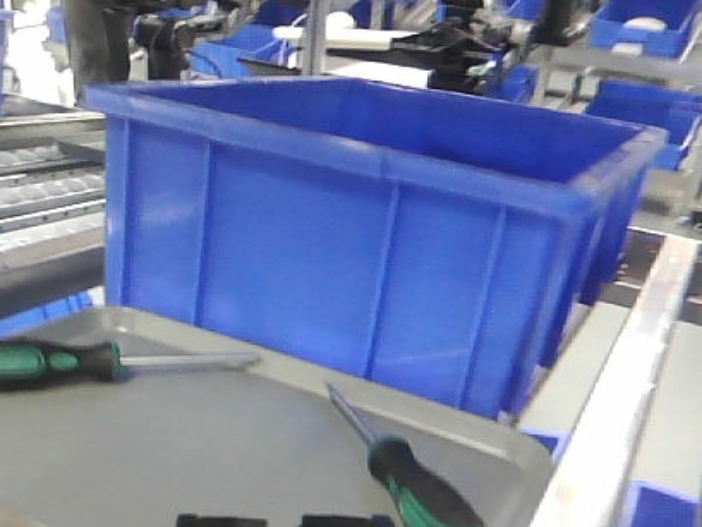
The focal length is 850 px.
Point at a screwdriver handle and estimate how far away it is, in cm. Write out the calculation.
Location: (11, 363)
Endpoints: (25, 338), (28, 389)
Apparent size = √((28 - 25)² + (389 - 338)²) = 51 px
Physical size ≈ 3.1 cm
Depth = focal length · physical size / apparent size = 850 · 3.1 / 51 = 51.7 cm
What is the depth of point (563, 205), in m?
0.47
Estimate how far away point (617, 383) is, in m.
0.61
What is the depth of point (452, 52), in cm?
127.2
